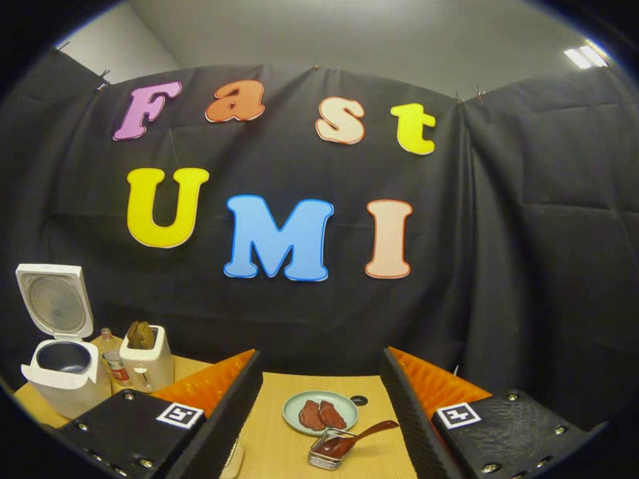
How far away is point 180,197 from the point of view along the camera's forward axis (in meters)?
0.714

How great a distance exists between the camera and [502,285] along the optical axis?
625 mm

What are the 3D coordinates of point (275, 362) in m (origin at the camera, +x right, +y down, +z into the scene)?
(-0.159, 0.496, 0.779)

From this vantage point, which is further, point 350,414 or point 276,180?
point 276,180

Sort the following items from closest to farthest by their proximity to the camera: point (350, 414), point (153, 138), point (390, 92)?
point (350, 414) → point (153, 138) → point (390, 92)

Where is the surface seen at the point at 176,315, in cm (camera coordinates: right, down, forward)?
(-50.4, 29.3, 72.5)

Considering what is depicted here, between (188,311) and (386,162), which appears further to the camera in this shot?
(386,162)

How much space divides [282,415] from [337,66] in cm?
143.9

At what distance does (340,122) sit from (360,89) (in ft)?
0.783

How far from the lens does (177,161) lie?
2.342 feet

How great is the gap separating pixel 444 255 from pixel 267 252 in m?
0.622

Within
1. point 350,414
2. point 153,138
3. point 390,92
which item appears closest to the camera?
point 350,414

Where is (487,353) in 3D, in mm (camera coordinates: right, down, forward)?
(546, 414, 583)

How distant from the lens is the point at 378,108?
84.4cm

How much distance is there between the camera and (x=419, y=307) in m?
0.816

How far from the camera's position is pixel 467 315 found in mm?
727

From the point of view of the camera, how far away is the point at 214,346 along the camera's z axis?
74.5cm

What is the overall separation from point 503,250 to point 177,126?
48.75 inches

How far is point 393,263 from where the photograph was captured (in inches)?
32.35

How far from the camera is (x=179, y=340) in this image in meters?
0.723

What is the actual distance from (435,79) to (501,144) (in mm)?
615

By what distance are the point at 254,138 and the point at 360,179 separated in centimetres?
39.7

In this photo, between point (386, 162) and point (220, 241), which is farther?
point (386, 162)
